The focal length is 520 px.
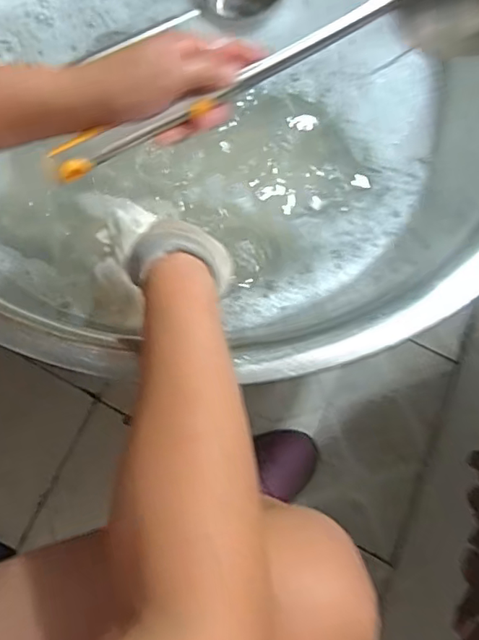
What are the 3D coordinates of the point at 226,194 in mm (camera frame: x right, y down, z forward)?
(-22, -148, 584)

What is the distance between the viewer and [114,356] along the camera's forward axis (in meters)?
0.40

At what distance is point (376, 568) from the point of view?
757mm

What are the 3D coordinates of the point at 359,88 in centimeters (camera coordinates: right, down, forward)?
(13.3, -28.1, 62.4)

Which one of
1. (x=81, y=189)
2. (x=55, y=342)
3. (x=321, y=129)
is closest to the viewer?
(x=55, y=342)

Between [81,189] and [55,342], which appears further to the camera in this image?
[81,189]

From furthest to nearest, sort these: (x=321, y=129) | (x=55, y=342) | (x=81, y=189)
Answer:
1. (x=321, y=129)
2. (x=81, y=189)
3. (x=55, y=342)

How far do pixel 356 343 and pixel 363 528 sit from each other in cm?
42.7

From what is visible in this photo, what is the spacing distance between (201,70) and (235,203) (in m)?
0.26

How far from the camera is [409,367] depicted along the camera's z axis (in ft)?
2.75

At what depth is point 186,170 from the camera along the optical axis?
580 mm

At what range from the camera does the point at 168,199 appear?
1.882 feet

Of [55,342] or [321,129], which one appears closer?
[55,342]

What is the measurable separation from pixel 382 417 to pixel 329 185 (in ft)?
1.22

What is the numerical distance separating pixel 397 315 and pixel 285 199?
0.22 m

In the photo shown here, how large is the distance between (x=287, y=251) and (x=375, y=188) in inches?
5.08

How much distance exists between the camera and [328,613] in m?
0.31

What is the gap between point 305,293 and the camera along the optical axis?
575 mm

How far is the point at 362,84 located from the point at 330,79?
1.44 inches

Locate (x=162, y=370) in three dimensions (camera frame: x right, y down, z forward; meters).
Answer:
(-0.051, 0.027, 0.316)

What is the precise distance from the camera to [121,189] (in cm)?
56.8

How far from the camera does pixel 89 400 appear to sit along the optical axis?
744 mm
